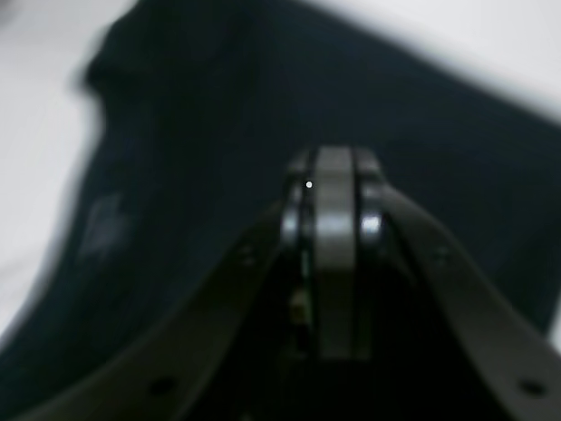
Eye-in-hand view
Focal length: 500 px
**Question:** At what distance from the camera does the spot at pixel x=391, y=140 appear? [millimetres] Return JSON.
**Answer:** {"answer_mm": 256}

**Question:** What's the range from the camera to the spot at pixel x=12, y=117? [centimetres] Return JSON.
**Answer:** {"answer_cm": 28.3}

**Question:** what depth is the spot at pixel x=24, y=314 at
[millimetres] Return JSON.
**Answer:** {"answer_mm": 271}

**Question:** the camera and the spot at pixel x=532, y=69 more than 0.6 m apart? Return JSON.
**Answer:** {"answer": false}

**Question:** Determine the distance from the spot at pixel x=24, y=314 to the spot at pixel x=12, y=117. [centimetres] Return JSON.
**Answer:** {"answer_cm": 10.4}

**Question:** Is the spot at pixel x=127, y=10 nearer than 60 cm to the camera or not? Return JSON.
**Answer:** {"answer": true}

